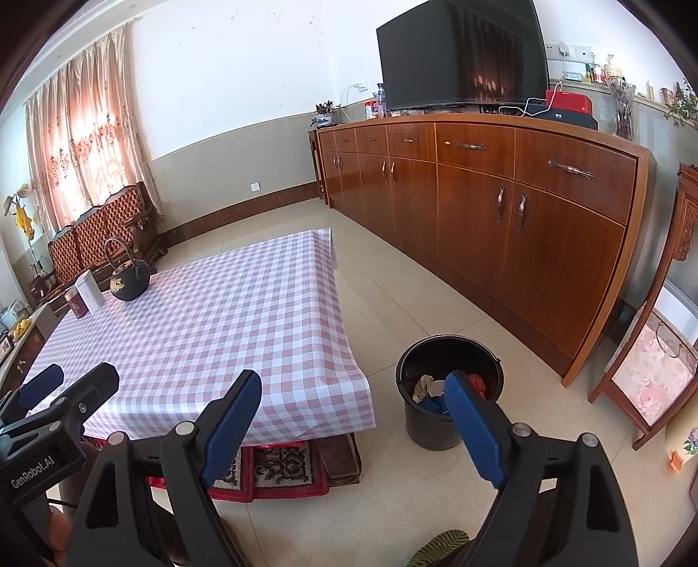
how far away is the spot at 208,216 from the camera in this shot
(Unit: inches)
Approximately 96.7 in.

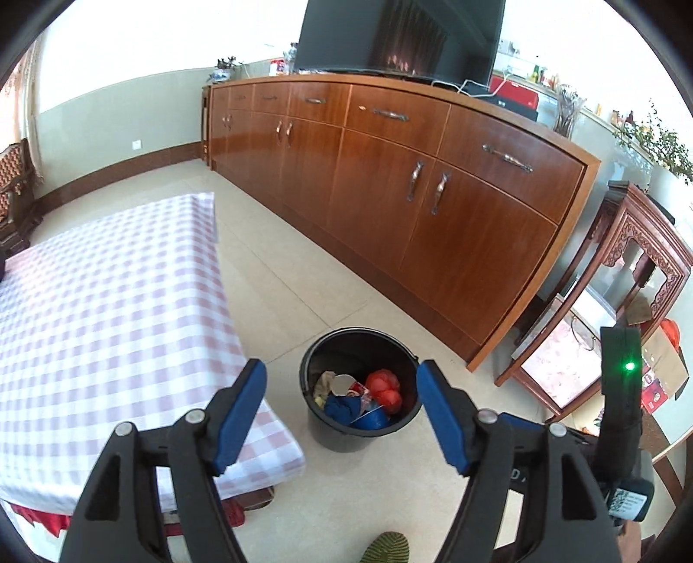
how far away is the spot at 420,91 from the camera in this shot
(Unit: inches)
Approximately 21.7 in.

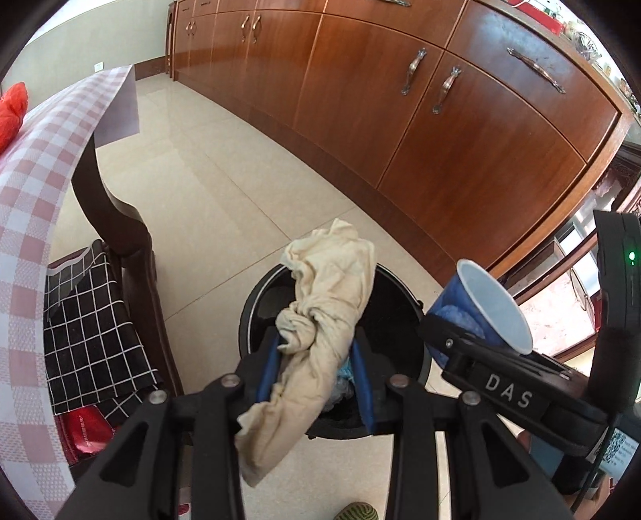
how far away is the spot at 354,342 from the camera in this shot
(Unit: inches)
Approximately 4.2 in.

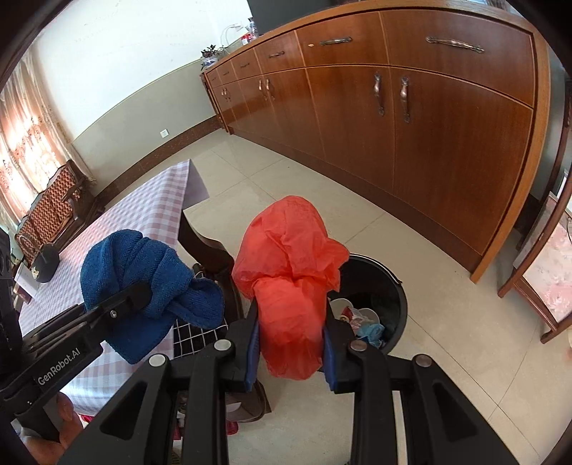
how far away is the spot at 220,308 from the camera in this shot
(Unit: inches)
Approximately 5.8 in.

